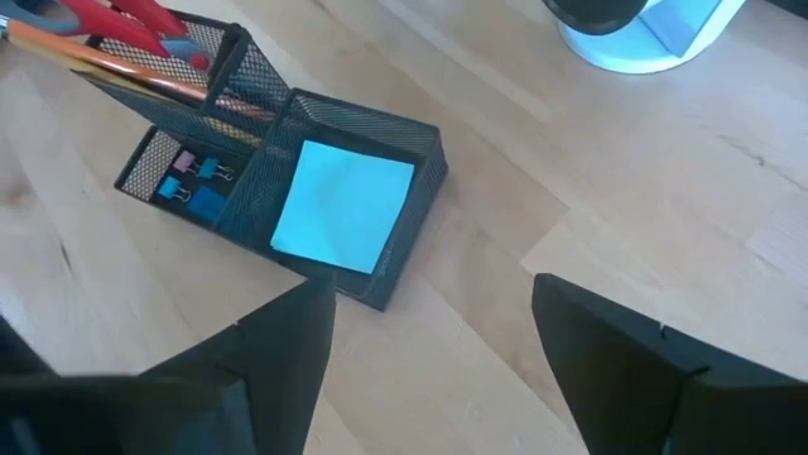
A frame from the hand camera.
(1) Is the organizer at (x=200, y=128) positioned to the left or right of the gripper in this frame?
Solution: left
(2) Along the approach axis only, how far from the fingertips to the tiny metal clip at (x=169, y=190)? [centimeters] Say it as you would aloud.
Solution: twenty centimetres
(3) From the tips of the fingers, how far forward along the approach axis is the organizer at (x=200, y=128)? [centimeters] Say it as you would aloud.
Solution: sixteen centimetres
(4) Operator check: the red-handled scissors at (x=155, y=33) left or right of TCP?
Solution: left
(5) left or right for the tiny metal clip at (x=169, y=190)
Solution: left
